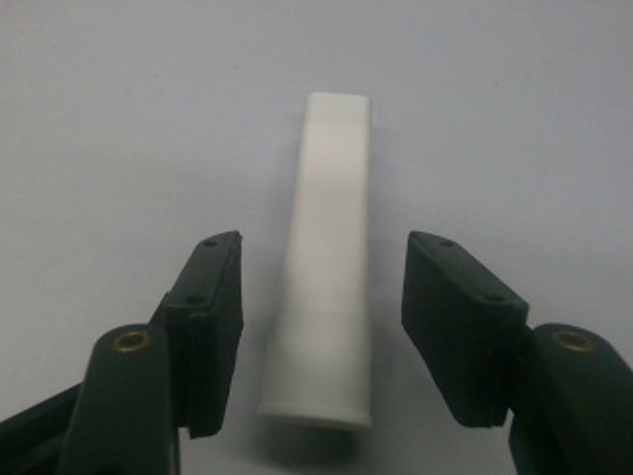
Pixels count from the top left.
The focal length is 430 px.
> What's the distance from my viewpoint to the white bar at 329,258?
10.1 centimeters
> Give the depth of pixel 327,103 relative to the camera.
12.3 centimeters
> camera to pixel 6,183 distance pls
12.4 centimeters
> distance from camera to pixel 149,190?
12.7 centimeters
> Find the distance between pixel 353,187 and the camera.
11.0 centimeters
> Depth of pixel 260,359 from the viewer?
11.0 centimeters
